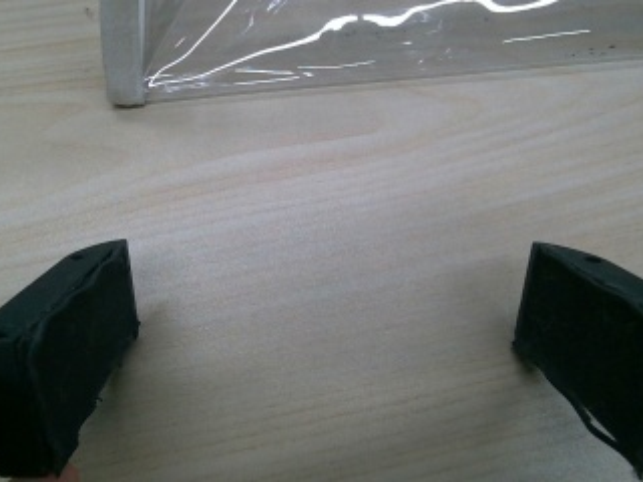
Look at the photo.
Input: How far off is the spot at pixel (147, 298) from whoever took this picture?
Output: About 102 millimetres.
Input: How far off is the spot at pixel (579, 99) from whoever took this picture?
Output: About 138 millimetres.
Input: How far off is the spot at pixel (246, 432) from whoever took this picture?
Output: About 90 millimetres.
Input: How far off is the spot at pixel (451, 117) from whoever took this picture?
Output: About 132 millimetres.
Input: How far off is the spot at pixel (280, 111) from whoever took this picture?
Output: About 130 millimetres.
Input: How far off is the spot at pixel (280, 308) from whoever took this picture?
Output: About 103 millimetres.
